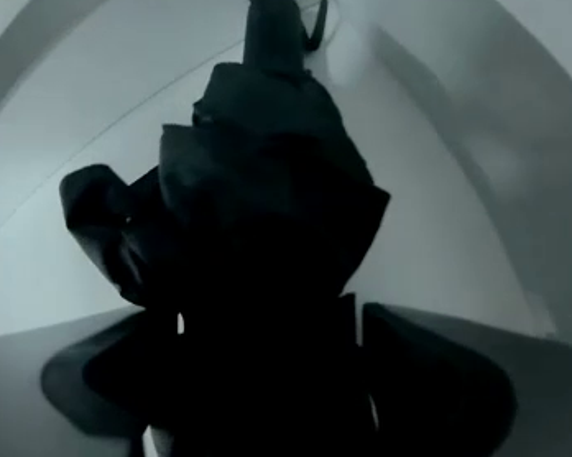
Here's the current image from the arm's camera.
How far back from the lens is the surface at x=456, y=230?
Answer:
~7.6 inches
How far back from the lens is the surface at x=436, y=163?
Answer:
~7.9 inches
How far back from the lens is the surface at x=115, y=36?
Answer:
~7.3 inches
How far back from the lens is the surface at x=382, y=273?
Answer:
~8.0 inches
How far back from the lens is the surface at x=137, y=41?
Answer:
~8.0 inches
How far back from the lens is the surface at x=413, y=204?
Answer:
~8.0 inches
